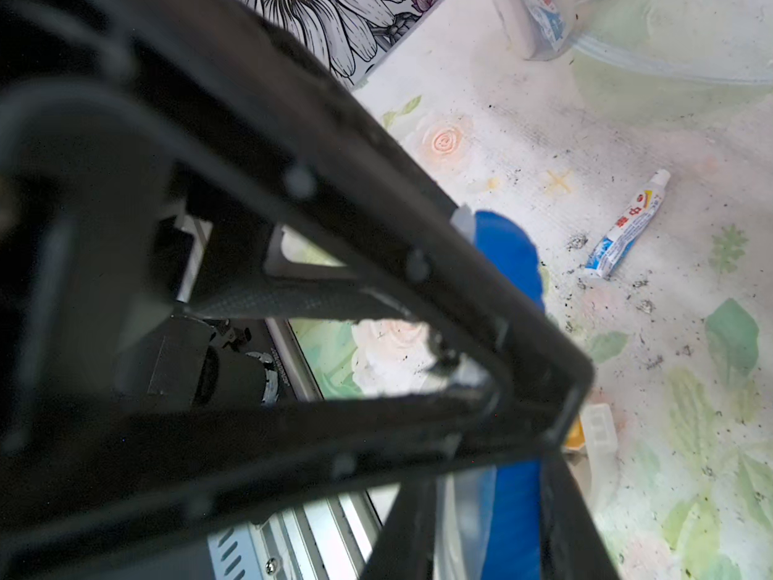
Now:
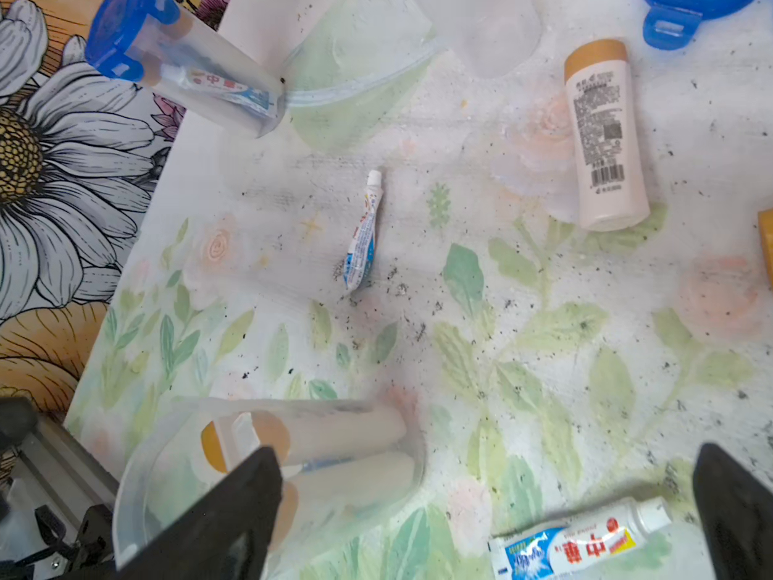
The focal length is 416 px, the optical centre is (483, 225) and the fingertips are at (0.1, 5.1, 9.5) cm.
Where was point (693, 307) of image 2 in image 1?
out of view
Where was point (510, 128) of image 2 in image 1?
out of view
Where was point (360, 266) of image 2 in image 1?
[613, 258]
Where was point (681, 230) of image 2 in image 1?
out of view
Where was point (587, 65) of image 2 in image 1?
out of view
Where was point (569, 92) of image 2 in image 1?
out of view
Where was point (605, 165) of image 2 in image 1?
out of view
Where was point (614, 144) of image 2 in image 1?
out of view
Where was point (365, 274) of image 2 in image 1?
[613, 268]
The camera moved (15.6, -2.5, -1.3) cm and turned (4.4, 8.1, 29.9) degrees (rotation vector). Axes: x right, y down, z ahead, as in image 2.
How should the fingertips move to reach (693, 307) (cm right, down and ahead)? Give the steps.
In image 1: out of view, so can't triangulate
Depth ≈ 23.2 cm
Right of the camera ≈ 11.7 cm
Down from the camera ≈ 4.3 cm
From the fingertips = (right, down, depth) - fingertips = (11.7, 4.3, 23.2) - (0.1, 5.1, 9.5) = (11.6, -0.8, 13.7) cm
Between the fingers? no
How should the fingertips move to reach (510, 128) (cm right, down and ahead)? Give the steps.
In image 1: out of view, so can't triangulate
Depth ≈ 31.7 cm
Right of the camera ≈ 2.1 cm
Down from the camera ≈ -6.9 cm
From the fingertips = (right, down, depth) - fingertips = (2.1, -6.9, 31.7) - (0.1, 5.1, 9.5) = (2.0, -12.0, 22.2) cm
Between the fingers? no
